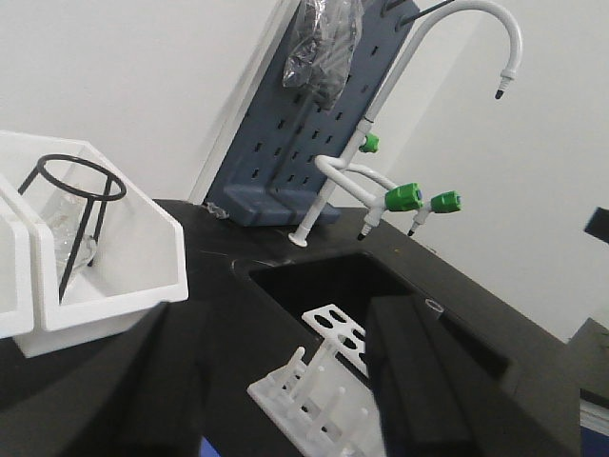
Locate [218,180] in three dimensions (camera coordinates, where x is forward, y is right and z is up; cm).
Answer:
(88.4, -13.7, 6.0)

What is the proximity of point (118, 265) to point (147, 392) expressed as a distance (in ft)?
1.554

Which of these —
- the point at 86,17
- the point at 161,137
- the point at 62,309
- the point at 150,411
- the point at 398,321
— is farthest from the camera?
the point at 161,137

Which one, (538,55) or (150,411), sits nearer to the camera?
(150,411)

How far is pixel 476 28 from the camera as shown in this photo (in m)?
1.417

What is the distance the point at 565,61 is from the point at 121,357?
148.5 centimetres

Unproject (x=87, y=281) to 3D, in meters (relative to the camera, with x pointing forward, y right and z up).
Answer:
(0.524, -0.224, -0.075)

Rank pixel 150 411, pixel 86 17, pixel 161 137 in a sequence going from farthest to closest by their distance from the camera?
pixel 161 137 → pixel 86 17 → pixel 150 411

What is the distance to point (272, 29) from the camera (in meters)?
0.789

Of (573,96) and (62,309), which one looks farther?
(573,96)

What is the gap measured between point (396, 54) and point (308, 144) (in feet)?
0.978

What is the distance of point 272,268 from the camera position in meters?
0.814

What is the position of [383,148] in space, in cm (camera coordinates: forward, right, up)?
(144.4, 28.1, 19.8)

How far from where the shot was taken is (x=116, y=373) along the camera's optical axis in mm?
81

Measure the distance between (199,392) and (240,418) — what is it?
1.336 feet

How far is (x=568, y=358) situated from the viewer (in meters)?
1.208

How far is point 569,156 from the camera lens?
128.6cm

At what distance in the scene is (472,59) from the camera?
142.0cm

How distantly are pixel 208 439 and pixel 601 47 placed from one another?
1.354 metres

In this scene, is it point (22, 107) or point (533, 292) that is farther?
point (533, 292)

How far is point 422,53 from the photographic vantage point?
1295 mm

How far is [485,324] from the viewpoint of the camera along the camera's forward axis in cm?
112.7

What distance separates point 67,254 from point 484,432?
1.427 ft
